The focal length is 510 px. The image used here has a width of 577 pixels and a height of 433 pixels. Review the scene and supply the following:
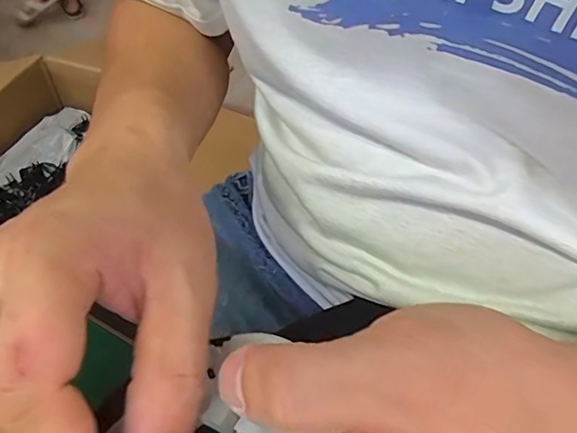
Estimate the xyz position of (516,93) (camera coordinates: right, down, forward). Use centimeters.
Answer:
(9.7, -5.5, 24.1)

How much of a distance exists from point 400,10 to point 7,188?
2.724 feet

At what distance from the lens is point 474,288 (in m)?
0.286

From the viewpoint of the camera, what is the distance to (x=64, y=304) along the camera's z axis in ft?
0.464

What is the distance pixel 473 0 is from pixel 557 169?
0.279 feet

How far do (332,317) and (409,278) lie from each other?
0.067 metres

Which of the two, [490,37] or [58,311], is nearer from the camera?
[58,311]

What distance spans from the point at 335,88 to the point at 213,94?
4.46 inches

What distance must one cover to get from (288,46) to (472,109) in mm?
99

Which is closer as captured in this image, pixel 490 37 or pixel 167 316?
pixel 167 316

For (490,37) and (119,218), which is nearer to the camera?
(119,218)

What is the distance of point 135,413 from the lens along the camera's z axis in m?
0.156

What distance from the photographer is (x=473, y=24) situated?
0.237m

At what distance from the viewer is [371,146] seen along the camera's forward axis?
282 millimetres

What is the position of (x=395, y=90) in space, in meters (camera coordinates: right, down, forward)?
(0.054, -0.067, 0.279)

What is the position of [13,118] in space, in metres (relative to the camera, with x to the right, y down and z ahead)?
(-0.537, -0.192, 0.907)

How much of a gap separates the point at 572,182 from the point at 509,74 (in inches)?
2.22

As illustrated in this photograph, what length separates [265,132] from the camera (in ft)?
1.138

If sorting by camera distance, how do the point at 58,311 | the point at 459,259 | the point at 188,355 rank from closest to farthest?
1. the point at 58,311
2. the point at 188,355
3. the point at 459,259

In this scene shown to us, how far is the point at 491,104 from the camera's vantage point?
25.7 cm

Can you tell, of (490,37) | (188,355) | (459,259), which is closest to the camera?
(188,355)

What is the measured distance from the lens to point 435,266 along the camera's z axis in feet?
0.942

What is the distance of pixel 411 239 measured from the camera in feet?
0.944
